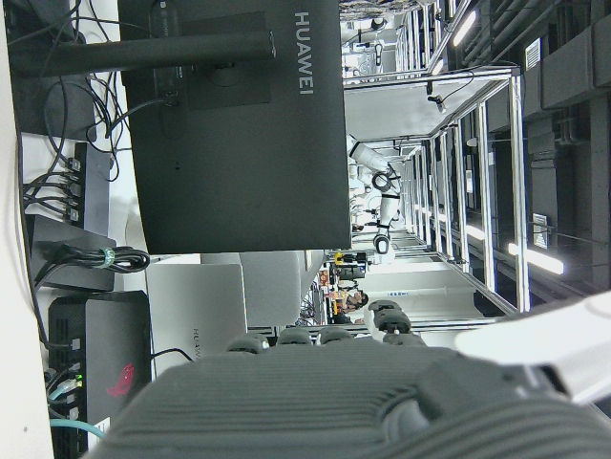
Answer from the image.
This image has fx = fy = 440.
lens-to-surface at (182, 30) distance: 64 cm
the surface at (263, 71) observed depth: 63 cm
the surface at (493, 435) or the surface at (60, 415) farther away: The surface at (60, 415)
